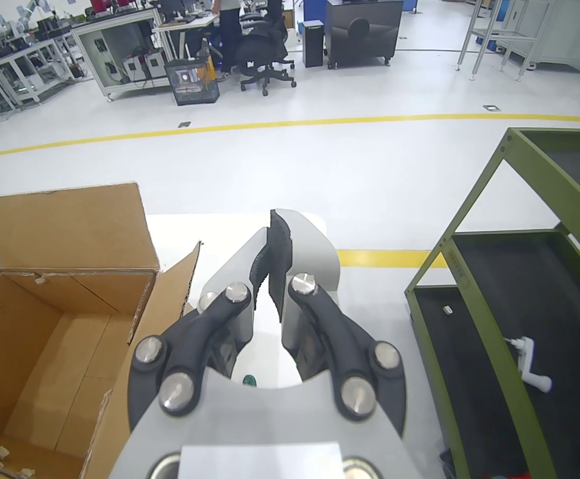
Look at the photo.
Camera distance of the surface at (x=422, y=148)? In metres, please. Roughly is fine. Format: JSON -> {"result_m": 1.8}
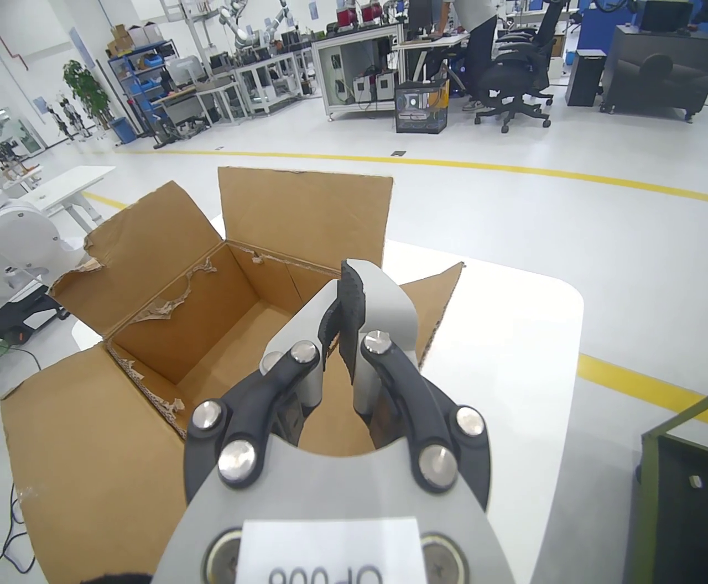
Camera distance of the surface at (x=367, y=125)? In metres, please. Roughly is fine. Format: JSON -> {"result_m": 3.0}
